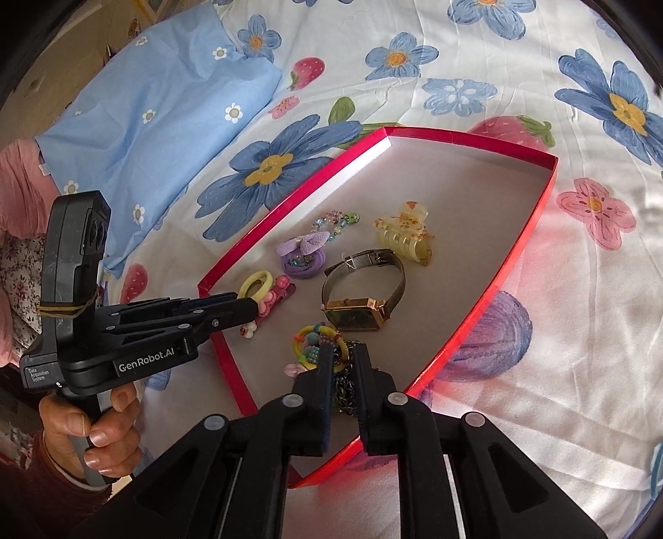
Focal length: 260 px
Weighing the point at (139, 349) against the point at (347, 344) for camera distance, the nearer is the point at (139, 349).
Relative to the camera, the point at (272, 340) sits at a depth of 18.3 centimeters.
The point at (412, 481) has a depth from the camera of 4.4 centimeters.
The camera's distance to the point at (304, 88) comes out to 45.5 centimeters.
From the viewpoint of this photo, the point at (371, 162) is 27.4 centimeters away.
Measured from the camera, the point at (402, 379) is 12.7 centimeters away.
The actual distance between the point at (139, 349) and the point at (347, 344) is close to 11.0 centimeters.
